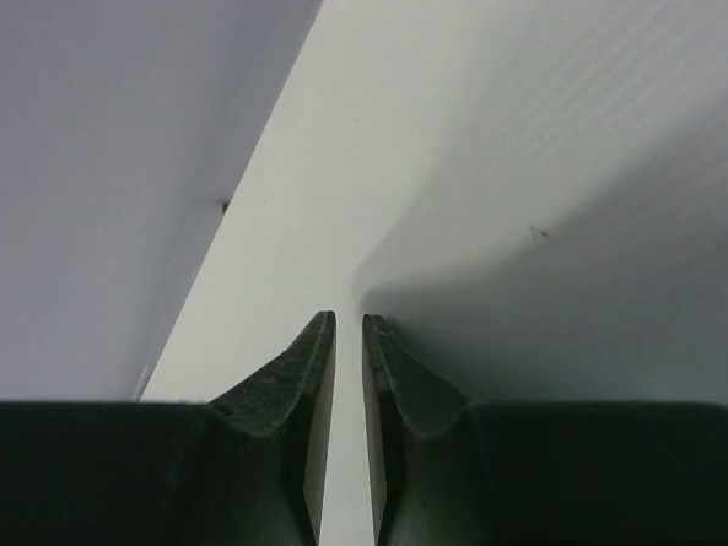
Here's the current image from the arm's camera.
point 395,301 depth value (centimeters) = 12.6
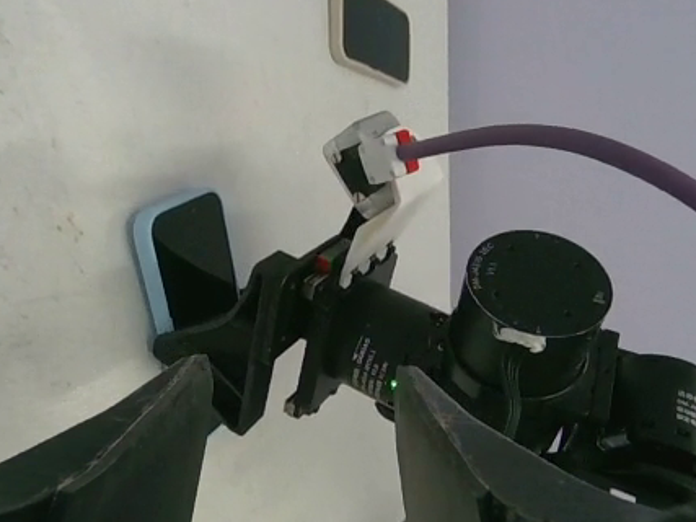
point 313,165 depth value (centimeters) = 53.5
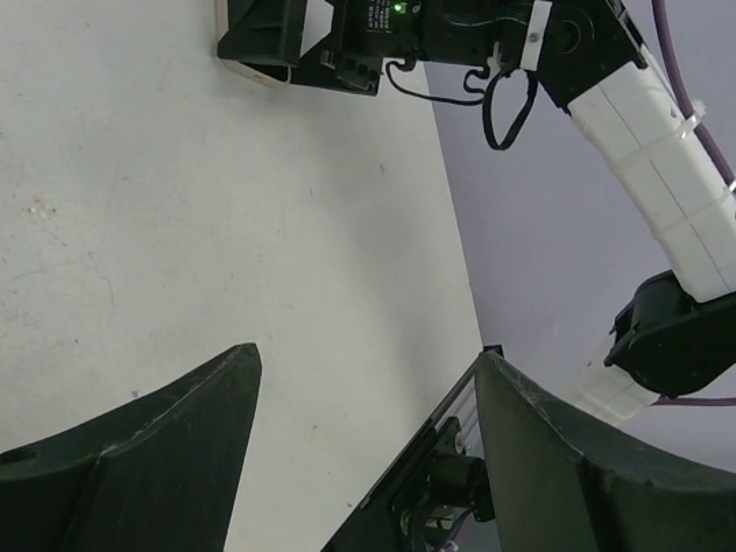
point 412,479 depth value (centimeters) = 61.3
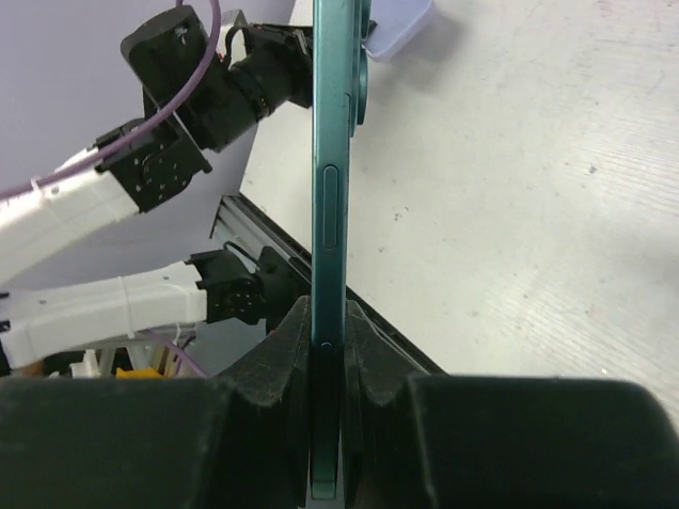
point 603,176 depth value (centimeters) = 32.0
